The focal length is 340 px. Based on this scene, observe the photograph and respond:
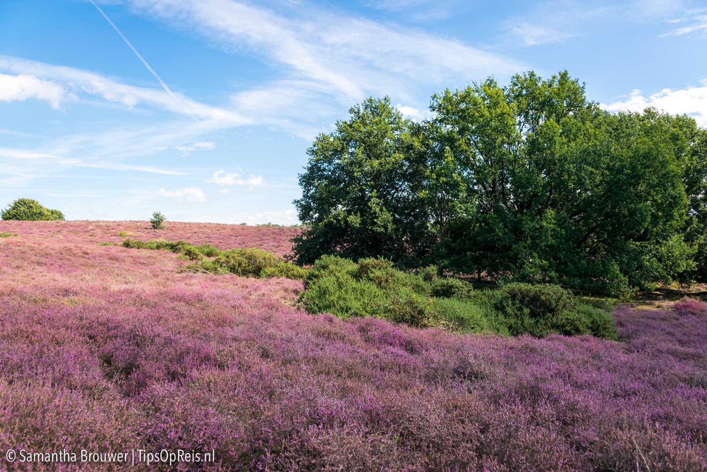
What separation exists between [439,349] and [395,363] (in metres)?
1.19

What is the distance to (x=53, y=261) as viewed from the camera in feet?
50.4

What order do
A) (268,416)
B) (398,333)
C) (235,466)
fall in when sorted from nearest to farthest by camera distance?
(235,466)
(268,416)
(398,333)

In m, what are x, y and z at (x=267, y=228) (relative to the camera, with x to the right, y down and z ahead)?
(-14.16, -1.16, 55.34)

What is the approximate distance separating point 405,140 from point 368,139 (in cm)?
229

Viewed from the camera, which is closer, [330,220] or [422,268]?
[422,268]

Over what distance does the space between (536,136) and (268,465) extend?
733 inches

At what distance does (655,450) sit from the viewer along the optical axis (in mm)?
2479

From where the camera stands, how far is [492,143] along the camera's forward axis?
1717cm

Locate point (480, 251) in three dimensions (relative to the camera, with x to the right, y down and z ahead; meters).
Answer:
(7.02, 0.85, 18.61)

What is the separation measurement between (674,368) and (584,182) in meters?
12.4

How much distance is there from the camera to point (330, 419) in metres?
2.95

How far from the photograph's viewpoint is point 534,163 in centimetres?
1708

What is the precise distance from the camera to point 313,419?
2.94m

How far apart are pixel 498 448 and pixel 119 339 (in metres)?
5.04

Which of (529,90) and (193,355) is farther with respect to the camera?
(529,90)

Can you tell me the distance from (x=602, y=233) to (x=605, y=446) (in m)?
17.1

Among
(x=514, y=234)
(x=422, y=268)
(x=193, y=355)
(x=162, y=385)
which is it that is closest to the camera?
(x=162, y=385)

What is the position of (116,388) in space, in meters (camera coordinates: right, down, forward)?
(-2.41, 1.55, 3.44)

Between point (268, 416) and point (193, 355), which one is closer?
point (268, 416)

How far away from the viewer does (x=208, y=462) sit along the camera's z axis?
8.11ft

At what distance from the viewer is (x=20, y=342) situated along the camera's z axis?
14.3ft

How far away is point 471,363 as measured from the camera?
459cm
